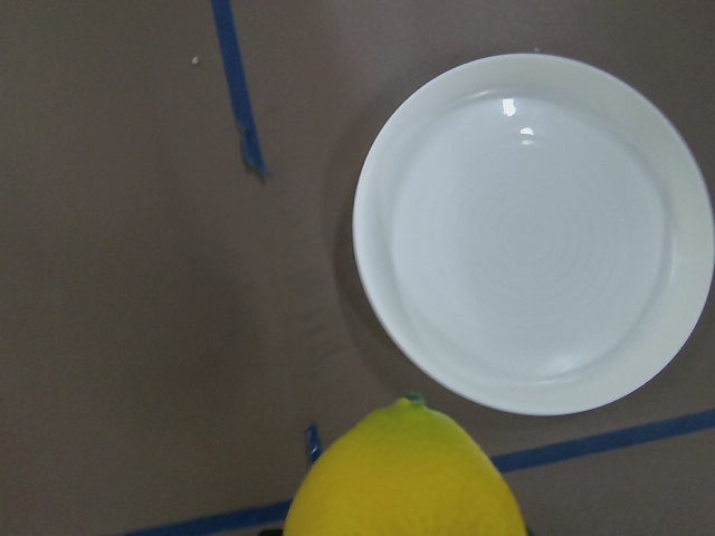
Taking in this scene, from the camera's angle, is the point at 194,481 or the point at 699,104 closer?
the point at 194,481

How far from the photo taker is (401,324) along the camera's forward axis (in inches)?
10.65

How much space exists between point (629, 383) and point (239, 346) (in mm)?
207

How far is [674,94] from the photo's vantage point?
0.965ft

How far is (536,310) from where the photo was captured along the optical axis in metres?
0.277

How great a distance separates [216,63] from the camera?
0.907ft

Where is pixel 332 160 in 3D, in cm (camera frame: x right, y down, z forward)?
(-1.3, -5.9, 27.7)

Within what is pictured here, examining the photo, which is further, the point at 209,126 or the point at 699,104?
the point at 699,104

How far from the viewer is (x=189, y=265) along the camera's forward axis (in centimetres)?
26.8

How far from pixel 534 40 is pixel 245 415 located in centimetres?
25.8

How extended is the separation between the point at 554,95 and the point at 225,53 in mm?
180

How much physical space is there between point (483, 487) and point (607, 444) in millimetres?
185

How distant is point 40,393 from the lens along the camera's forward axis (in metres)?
0.260

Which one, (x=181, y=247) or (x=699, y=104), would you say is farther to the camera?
(x=699, y=104)

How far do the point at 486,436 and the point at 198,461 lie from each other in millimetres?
151

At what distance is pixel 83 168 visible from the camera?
0.875 ft

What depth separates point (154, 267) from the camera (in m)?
0.267

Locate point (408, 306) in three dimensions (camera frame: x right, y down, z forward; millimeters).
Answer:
(27, 19, 273)

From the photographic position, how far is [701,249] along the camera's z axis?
282mm

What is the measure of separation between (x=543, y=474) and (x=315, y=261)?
0.166 metres

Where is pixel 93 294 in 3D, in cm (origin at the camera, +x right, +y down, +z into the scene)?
(-13.5, 1.2, 26.4)
